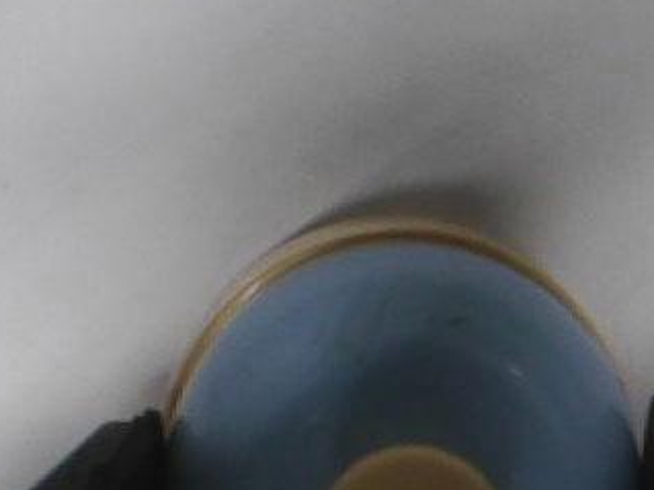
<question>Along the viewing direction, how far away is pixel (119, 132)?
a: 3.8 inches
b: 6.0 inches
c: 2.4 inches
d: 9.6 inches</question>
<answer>b</answer>
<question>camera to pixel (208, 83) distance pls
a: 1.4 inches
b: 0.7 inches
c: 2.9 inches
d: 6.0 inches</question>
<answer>d</answer>
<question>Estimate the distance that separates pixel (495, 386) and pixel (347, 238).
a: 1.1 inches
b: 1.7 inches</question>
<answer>b</answer>
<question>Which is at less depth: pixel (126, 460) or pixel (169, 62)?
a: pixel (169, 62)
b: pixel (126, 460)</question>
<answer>b</answer>
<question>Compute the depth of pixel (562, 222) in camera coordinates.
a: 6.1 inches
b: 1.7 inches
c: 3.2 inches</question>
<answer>a</answer>
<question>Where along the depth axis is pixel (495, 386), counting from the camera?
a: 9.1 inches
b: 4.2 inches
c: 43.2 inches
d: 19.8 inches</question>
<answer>b</answer>
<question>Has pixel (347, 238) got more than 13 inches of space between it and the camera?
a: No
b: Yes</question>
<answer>a</answer>
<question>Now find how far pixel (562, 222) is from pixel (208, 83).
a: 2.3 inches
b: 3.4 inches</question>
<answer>a</answer>
